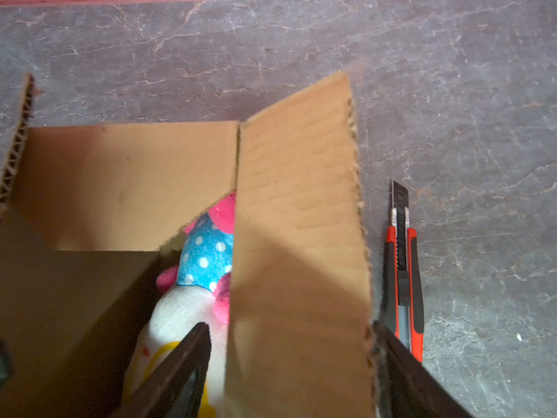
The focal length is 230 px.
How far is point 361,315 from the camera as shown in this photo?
0.233 ft

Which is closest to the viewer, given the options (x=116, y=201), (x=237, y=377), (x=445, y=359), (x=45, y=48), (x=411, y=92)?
(x=237, y=377)

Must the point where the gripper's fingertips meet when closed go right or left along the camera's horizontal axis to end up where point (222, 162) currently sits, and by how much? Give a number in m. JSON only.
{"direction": "left", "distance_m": 0.031}

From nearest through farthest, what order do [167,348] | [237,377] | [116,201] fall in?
1. [237,377]
2. [116,201]
3. [167,348]

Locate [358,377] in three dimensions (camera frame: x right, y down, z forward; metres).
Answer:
(0.023, 0.045, 0.068)

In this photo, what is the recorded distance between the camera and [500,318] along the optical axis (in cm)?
23.4

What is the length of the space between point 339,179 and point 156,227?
0.09 m

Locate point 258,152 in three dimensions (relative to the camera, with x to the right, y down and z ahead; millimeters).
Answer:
(-9, -26, 114)

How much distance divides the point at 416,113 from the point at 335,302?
0.999 ft

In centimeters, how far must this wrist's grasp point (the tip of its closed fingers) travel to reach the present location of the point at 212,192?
7.1

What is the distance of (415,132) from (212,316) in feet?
0.97

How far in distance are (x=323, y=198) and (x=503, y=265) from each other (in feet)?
0.92

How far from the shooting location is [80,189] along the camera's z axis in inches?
5.05

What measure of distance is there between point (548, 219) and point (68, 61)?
67.9 centimetres

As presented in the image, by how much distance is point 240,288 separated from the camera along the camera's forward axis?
10.5 cm

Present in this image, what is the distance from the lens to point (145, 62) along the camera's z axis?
0.36 m

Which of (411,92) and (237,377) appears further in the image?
(411,92)

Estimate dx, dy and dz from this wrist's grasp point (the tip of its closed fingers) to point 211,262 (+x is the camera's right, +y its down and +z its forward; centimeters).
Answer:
(-5.7, -0.7, 10.1)

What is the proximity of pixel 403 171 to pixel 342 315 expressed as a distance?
25.4 centimetres

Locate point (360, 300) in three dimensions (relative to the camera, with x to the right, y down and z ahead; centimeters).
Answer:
(2.5, 2.6, 7.2)

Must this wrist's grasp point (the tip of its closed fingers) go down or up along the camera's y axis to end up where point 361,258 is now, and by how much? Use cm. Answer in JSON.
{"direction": "up", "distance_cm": 3.3}

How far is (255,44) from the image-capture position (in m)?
0.34

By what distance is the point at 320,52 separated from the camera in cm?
32.9

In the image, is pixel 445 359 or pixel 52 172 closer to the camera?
pixel 52 172

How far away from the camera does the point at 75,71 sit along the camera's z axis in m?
0.37

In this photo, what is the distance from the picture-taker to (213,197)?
12.0 centimetres

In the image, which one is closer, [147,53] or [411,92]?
[411,92]
